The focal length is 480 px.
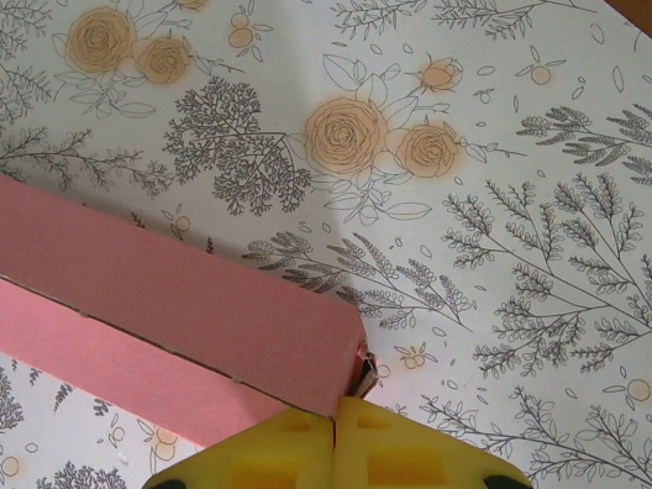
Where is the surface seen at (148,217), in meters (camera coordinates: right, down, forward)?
(-0.090, -0.013, 0.243)

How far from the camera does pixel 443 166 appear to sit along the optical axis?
0.228 metres

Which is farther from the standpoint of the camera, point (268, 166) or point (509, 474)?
point (268, 166)

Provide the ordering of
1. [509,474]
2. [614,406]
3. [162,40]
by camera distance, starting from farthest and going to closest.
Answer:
[162,40]
[614,406]
[509,474]

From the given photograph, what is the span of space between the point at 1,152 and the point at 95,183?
0.060 metres

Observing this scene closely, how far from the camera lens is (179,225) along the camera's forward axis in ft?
0.790

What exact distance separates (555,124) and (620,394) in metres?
0.124

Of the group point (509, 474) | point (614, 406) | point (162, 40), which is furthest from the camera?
point (162, 40)

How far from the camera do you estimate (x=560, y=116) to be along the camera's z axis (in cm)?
22.5

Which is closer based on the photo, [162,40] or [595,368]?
[595,368]

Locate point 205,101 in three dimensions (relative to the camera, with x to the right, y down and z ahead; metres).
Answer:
(-0.062, -0.074, 0.249)

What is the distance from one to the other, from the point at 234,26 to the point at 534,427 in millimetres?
243

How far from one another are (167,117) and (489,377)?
202 mm

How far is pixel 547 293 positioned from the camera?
0.703ft

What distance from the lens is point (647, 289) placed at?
0.687 feet

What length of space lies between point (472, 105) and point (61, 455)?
26.0 centimetres

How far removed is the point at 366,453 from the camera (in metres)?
0.071

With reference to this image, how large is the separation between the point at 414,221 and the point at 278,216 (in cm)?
6.5

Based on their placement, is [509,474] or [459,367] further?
[459,367]

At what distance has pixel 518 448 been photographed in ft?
0.677

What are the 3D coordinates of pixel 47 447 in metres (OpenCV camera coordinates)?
(-0.135, 0.099, 0.232)

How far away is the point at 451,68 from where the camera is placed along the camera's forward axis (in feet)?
0.771

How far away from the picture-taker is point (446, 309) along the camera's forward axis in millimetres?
219
